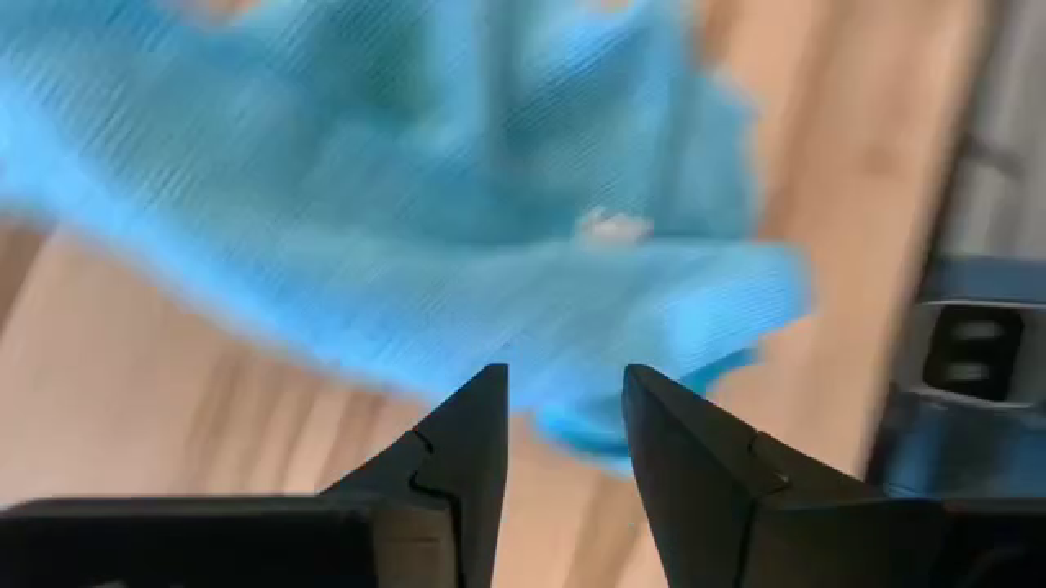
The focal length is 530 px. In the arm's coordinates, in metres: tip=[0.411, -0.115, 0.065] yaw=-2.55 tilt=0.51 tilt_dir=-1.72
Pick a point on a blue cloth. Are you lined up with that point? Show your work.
Blue cloth: pixel (425, 211)
Where the gripper would land: (479, 360)
Gap right in the image ~ -0.019 m
Gap up in the image ~ 0.049 m
Image right, in the arm's axes = (cos(yaw), sin(yaw)) = (cos(-2.55), sin(-2.55)) = (-0.830, -0.558)
Image up, in the arm's axes = (-sin(yaw), cos(yaw)) = (0.558, -0.830)
Move = gap right * image right + gap up * image up = -0.019 * (-0.830, -0.558) + 0.049 * (0.558, -0.830) = (0.043, -0.030) m
Target = tip + move = (0.411, -0.115) + (0.043, -0.030) = (0.454, -0.145) m
Length of the move = sqrt(0.043**2 + (-0.030)**2) = 0.052 m
Lined up (within 0.02 m)? 0.052 >= 0.02, so no
